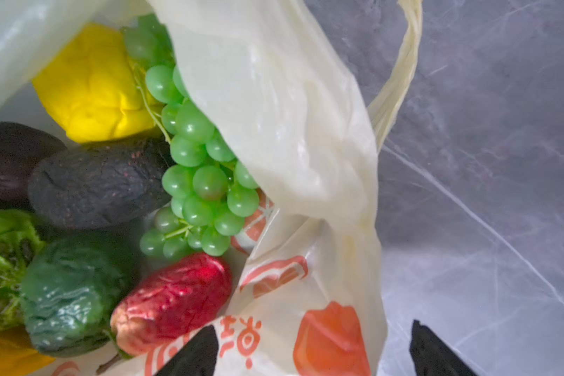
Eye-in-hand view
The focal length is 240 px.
- sideways alignment to the red fruit located at (172, 304): left 0.081 meters
- distance, fingertips to the yellow fruit located at (87, 91): 0.172 meters
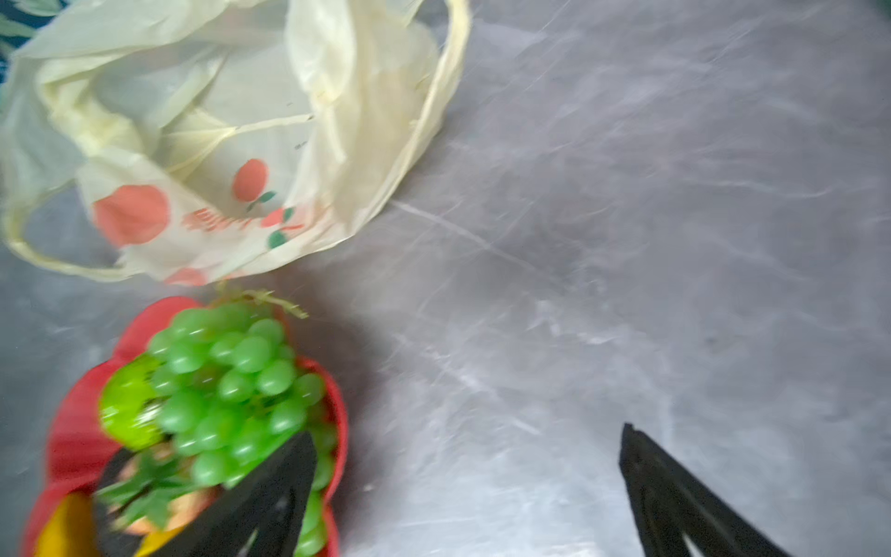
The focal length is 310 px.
- sideways alignment to the green bumpy fruit located at (128, 409): left 0.220 meters
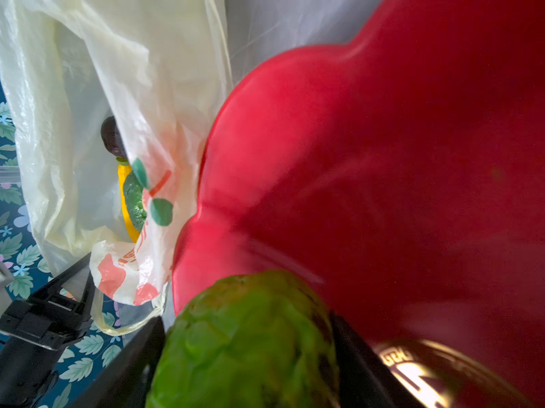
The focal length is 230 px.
- sideways alignment to the plastic bag located at (139, 54): left 0.035 meters
